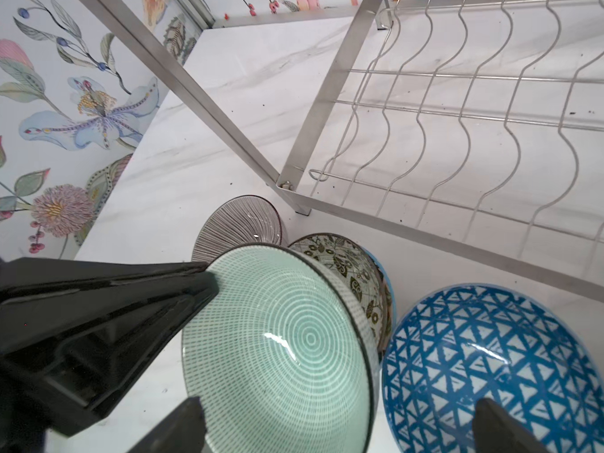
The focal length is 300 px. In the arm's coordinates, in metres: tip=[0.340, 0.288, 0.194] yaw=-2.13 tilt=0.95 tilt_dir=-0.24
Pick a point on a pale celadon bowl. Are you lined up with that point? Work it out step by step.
Pale celadon bowl: pixel (289, 361)
Where the gripper would land if it went straight down: (368, 405)
Error right in the image ~ -0.056 m
Error up in the image ~ 0.019 m
Image right, in the arm's axes = (cos(yaw), sin(yaw)) = (cos(-2.13), sin(-2.13)) = (-0.531, -0.848)
Image up, in the arm's axes = (-sin(yaw), cos(yaw)) = (0.848, -0.531)
Move = error right * image right + error up * image up = -0.056 * (-0.531, -0.848) + 0.019 * (0.848, -0.531) = (0.046, 0.037) m
New position = tip + move = (0.340, 0.288) + (0.046, 0.037) = (0.386, 0.325) m
Length of the move = sqrt(0.046**2 + 0.037**2) = 0.059 m
Lined up (within 0.02 m)? 0.059 >= 0.02, so no
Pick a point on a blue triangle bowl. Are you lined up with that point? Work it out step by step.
Blue triangle bowl: pixel (493, 384)
Where the gripper would land if it went straight down: (368, 405)
Error right in the image ~ 0.056 m
Error up in the image ~ 0.007 m
Image right, in the arm's axes = (cos(yaw), sin(yaw)) = (cos(-2.13), sin(-2.13)) = (-0.531, -0.848)
Image up, in the arm's axes = (-sin(yaw), cos(yaw)) = (0.848, -0.531)
Move = error right * image right + error up * image up = 0.056 * (-0.531, -0.848) + 0.007 * (0.848, -0.531) = (-0.024, -0.051) m
New position = tip + move = (0.340, 0.288) + (-0.024, -0.051) = (0.316, 0.237) m
Length of the move = sqrt((-0.024)**2 + (-0.051)**2) = 0.056 m
Lined up (within 0.02 m)? 0.056 >= 0.02, so no
